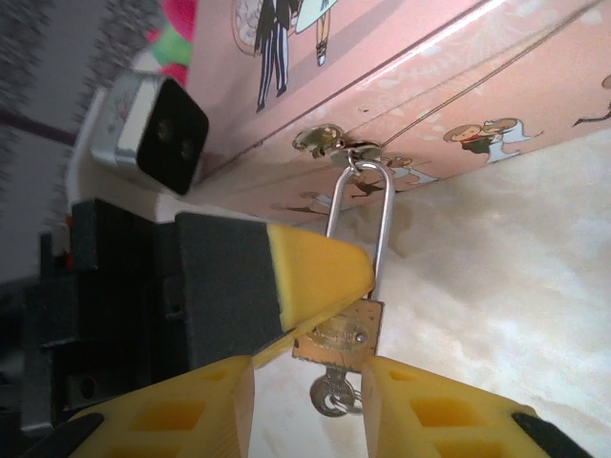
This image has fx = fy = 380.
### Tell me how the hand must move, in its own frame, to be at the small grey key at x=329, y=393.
right 0.008m / down 0.035m / forward 0.025m

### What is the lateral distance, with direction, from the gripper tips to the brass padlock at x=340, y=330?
right 0.012m

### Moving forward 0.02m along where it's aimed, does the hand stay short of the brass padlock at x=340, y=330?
yes

